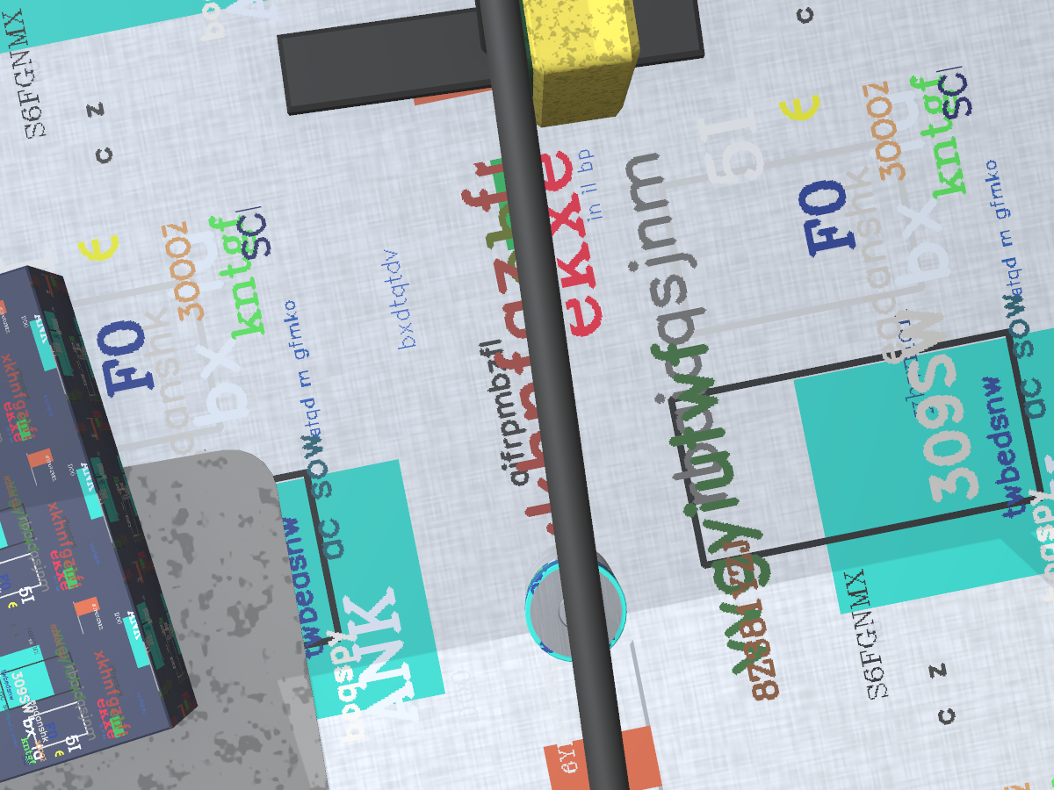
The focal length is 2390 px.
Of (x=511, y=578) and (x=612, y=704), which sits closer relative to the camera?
(x=612, y=704)

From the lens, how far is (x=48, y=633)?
2.782 ft

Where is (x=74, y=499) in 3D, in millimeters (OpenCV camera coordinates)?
(-161, 37, 849)

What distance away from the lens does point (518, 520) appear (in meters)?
0.917

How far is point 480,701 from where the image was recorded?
3.005ft

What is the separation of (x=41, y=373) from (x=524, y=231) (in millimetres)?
411

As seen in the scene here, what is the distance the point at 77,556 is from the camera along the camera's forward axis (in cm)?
84.8

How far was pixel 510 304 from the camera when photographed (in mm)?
917

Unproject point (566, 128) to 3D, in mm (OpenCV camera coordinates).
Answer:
(15, -102, 918)

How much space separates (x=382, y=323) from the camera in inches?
36.12

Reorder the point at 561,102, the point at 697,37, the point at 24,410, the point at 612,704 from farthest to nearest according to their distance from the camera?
the point at 697,37, the point at 24,410, the point at 561,102, the point at 612,704

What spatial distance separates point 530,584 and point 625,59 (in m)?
0.112

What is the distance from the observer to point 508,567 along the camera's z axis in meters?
0.917

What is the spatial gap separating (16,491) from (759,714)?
0.958 ft

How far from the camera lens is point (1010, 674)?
916 mm

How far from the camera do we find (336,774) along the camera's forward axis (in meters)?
0.916

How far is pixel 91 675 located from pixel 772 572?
0.851 feet

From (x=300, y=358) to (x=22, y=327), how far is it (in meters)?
0.115

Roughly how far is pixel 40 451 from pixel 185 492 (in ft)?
0.266

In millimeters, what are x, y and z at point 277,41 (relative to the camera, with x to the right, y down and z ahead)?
(-94, -134, 908)

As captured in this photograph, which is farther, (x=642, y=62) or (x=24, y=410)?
(x=642, y=62)

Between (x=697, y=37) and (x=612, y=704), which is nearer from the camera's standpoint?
(x=612, y=704)

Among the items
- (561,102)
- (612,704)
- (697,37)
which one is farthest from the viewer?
(697,37)
